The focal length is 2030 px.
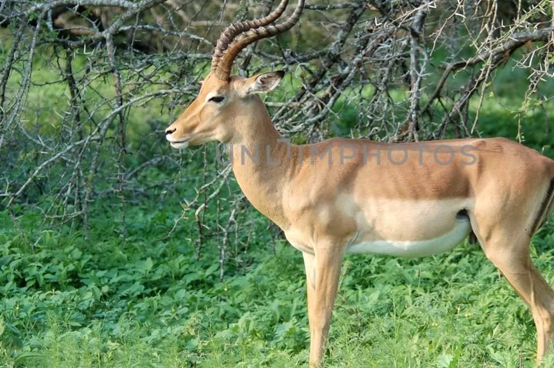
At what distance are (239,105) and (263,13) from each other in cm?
429

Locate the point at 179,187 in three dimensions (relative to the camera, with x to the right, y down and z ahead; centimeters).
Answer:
(-89, 4, 1853)

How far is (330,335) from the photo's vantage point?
11.3m

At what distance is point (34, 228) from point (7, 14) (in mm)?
1966

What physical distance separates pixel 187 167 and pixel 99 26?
3.64 m

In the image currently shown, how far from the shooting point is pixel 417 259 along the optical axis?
13572 millimetres

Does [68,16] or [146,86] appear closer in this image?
[146,86]

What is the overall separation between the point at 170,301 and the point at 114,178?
3.07 metres

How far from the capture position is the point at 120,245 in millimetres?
14703

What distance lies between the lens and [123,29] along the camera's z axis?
1369cm

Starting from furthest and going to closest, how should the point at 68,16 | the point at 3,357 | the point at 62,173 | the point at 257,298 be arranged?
the point at 68,16 > the point at 62,173 > the point at 257,298 > the point at 3,357

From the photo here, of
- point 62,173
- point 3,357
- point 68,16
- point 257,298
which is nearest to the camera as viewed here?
point 3,357

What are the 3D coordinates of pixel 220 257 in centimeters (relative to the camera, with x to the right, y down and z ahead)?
(-39, 51, 1397)

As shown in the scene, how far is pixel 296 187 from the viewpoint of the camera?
10.7m

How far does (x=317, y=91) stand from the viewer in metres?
14.6

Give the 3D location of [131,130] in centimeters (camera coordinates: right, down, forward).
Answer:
(-166, -61, 2304)

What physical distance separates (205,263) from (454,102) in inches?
81.2

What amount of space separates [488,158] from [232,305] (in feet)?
9.23

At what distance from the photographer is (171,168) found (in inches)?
782

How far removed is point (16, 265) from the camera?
43.0ft

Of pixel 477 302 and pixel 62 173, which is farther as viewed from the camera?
pixel 62 173

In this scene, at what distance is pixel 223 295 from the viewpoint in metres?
13.0
